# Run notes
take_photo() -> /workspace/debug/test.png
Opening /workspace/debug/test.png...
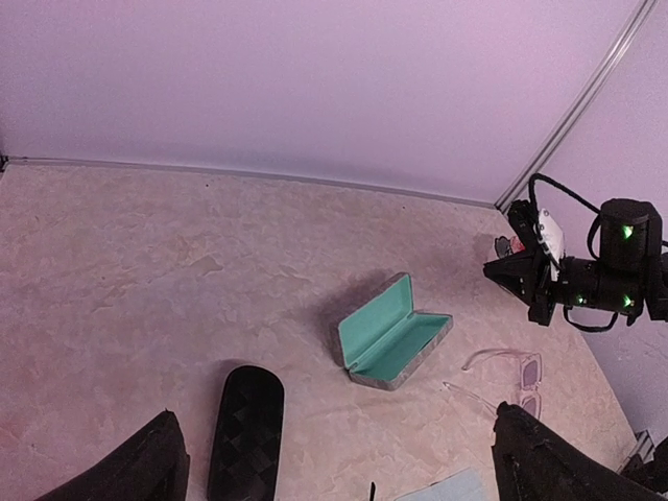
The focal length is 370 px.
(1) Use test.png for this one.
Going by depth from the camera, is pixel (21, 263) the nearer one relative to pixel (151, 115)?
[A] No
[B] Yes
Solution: B
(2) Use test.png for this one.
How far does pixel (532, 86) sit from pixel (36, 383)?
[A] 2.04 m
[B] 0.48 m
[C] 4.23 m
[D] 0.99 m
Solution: D
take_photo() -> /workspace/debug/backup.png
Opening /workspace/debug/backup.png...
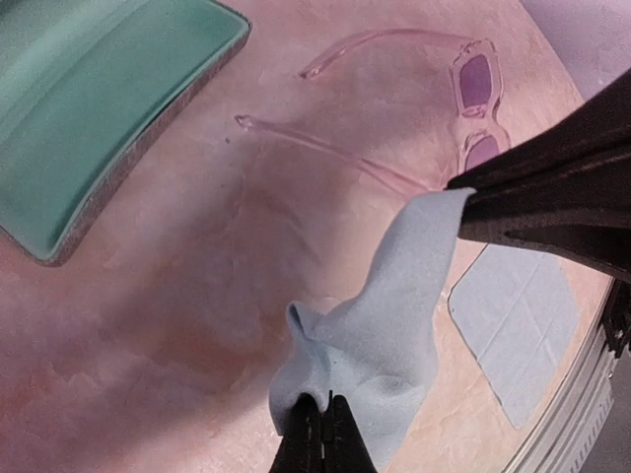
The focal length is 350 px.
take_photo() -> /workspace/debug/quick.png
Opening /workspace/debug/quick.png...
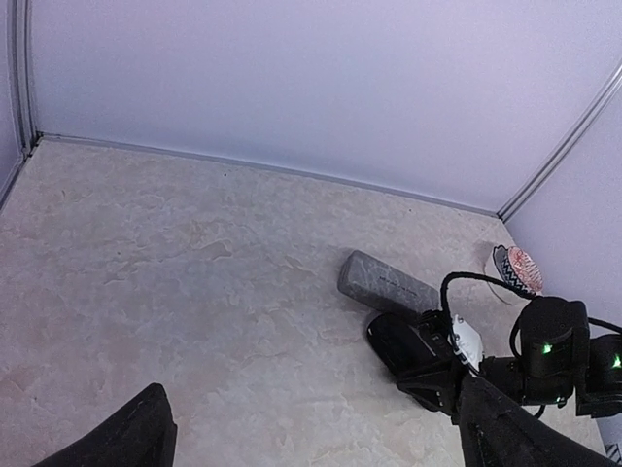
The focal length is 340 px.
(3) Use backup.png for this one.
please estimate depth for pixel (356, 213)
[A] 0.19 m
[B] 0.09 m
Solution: A
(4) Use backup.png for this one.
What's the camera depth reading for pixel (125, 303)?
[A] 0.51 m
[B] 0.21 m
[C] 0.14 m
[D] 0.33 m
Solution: C
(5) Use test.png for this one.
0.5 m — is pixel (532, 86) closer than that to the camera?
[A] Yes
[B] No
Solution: B
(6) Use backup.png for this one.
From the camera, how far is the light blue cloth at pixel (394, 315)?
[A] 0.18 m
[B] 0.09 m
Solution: B
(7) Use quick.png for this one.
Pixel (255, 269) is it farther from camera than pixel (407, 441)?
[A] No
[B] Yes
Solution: B
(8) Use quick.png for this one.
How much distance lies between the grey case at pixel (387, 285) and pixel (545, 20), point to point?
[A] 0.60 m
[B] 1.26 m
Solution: A
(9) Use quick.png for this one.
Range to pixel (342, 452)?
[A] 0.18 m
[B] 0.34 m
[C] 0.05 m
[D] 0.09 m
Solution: B
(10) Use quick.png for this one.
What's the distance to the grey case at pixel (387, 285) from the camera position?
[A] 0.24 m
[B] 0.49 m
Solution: B
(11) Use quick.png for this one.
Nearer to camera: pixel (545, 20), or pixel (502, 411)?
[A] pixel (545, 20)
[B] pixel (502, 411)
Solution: B
